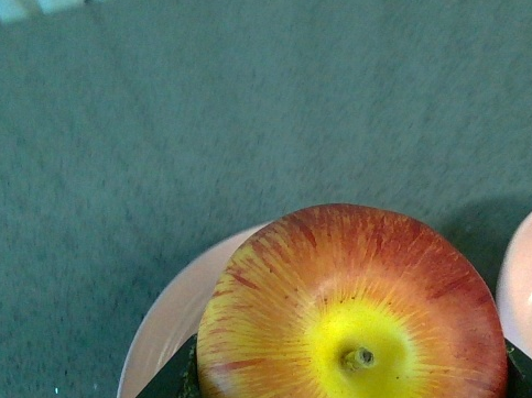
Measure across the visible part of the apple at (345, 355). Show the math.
True span: about 5.9 cm
Edges: (197, 355), (506, 355)
Span in the image = 506 - 197 = 309 px
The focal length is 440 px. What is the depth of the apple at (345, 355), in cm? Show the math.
Depth = focal length * true span / span in the image = 440 * 5.9 / 309 = 8.4 cm
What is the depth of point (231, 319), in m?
0.084
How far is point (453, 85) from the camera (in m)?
0.347
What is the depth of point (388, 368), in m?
0.083
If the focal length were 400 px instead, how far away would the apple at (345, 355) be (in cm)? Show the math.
Depth = focal length * true span / span in the image = 400 * 5.9 / 309 = 7.6 cm
